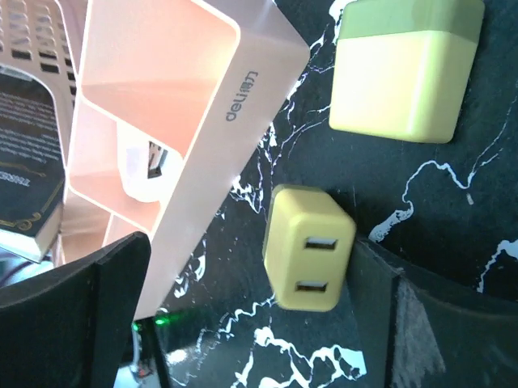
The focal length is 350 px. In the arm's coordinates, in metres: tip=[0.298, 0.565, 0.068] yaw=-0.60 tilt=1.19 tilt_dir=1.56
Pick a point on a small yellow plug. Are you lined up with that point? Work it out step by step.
Small yellow plug: pixel (307, 247)
Where the gripper would land, going straight down: (318, 232)
Gap right in the picture ≈ 0.032 m (as if seen from straight overhead; perspective puts the point's pixel left of the landing spot)
Gap up in the picture ≈ -0.001 m
Picture right, in the arm's axes = (cos(yaw), sin(yaw)) = (cos(-0.60), sin(-0.60)) = (0.825, -0.565)
Picture up, in the arm's axes = (-sin(yaw), cos(yaw)) = (0.565, 0.825)
Move = gap right * picture right + gap up * picture up = 0.032 * (0.825, -0.565) + (-0.001) * (0.565, 0.825) = (0.026, -0.019) m
Target = tip + move = (0.298, 0.565) + (0.026, -0.019) = (0.324, 0.546) m
Distance to move = sqrt(0.026^2 + (-0.019)^2) = 0.032 m
Lined up (within 0.02 m)? 0.032 >= 0.02, so no
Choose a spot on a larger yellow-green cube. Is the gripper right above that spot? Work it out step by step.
Larger yellow-green cube: pixel (405, 69)
Where the gripper would land, going straight down: (318, 232)
Gap right in the picture ≈ 0.065 m
Gap up in the picture ≈ 0.057 m
Picture right, in the arm's axes = (cos(yaw), sin(yaw)) = (cos(-0.60), sin(-0.60)) = (0.825, -0.565)
Picture up, in the arm's axes = (-sin(yaw), cos(yaw)) = (0.565, 0.825)
Move = gap right * picture right + gap up * picture up = 0.065 * (0.825, -0.565) + 0.057 * (0.565, 0.825) = (0.086, 0.010) m
Target = tip + move = (0.298, 0.565) + (0.086, 0.010) = (0.384, 0.575) m
Distance to move = sqrt(0.086^2 + 0.010^2) = 0.087 m
Lined up (within 0.02 m)? 0.087 >= 0.02, so no
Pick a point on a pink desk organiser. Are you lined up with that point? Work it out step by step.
Pink desk organiser: pixel (186, 104)
Where the gripper would land, going straight down: (318, 232)
Gap right in the picture ≈ -0.080 m
Gap up in the picture ≈ 0.078 m
Picture right, in the arm's axes = (cos(yaw), sin(yaw)) = (cos(-0.60), sin(-0.60)) = (0.825, -0.565)
Picture up, in the arm's axes = (-sin(yaw), cos(yaw)) = (0.565, 0.825)
Move = gap right * picture right + gap up * picture up = -0.080 * (0.825, -0.565) + 0.078 * (0.565, 0.825) = (-0.022, 0.110) m
Target = tip + move = (0.298, 0.565) + (-0.022, 0.110) = (0.276, 0.675) m
Distance to move = sqrt((-0.022)^2 + 0.110^2) = 0.112 m
Lined up (within 0.02 m)? 0.112 >= 0.02, so no
